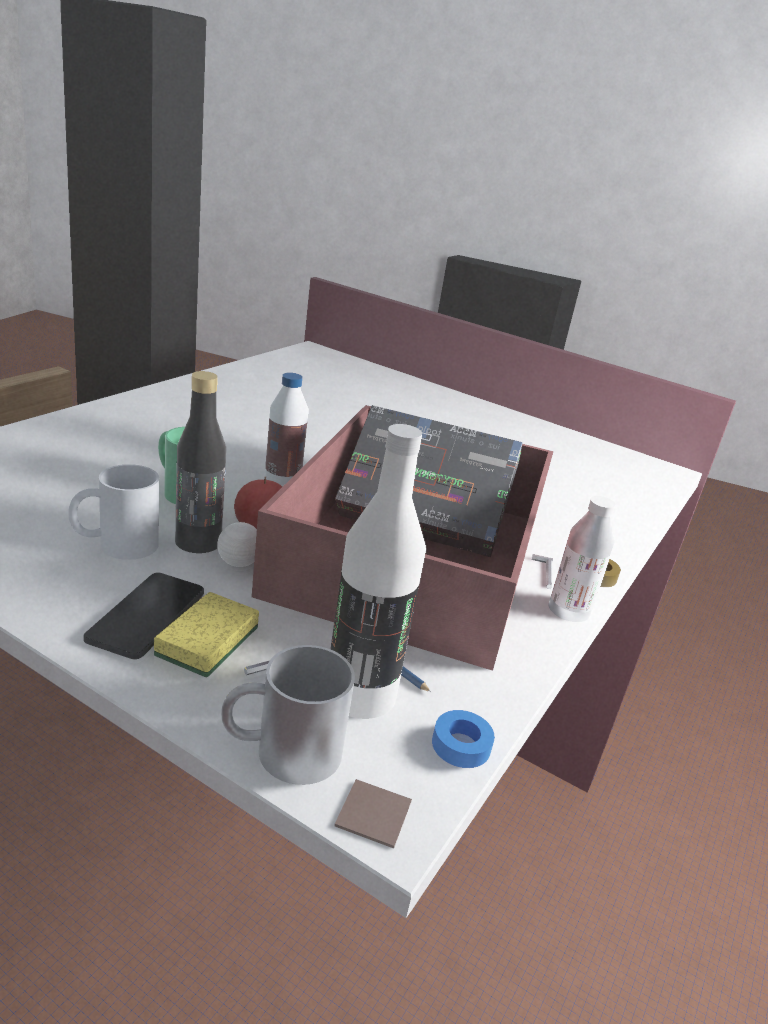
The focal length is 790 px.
What is the depth value of the spot at pixel (388, 629)? Give it in inches.
around 29.4 in
How far is the bottle at (381, 580) away from the tile at (373, 813)? Give it in inches.
around 8.0 in
I'm checking: the mug at (296, 725) further than 48 in from the camera? (Y/N)
N
Give me the depth of the spot at pixel (446, 646). Give it in inches.
around 35.4 in
What is the true 3D distance from the spot at pixel (213, 534) to the mug at (296, 725)? Give it in inches.
around 15.7 in
Ranking the spot at pixel (526, 530) and the bottle at (381, 580) by distance from the camera, which comes out farther?
the spot at pixel (526, 530)
Need the camera-distance difference: the spot at pixel (53, 896) minus the tile at (373, 813). Give it in inches.
around 31.6 in
